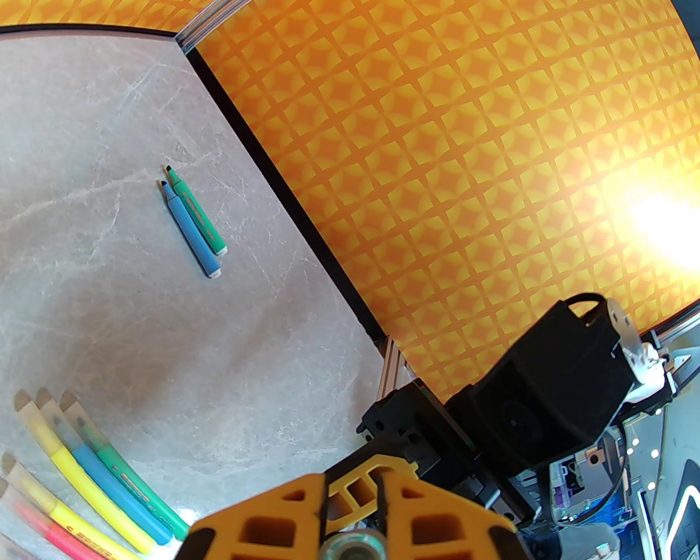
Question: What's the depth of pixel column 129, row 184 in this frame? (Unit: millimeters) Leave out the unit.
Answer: 331

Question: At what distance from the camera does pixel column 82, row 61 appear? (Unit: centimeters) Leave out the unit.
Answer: 30.6

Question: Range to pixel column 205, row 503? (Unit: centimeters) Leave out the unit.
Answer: 25.6

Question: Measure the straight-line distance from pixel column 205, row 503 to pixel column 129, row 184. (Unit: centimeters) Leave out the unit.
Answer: 30.7

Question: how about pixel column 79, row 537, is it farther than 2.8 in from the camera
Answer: yes

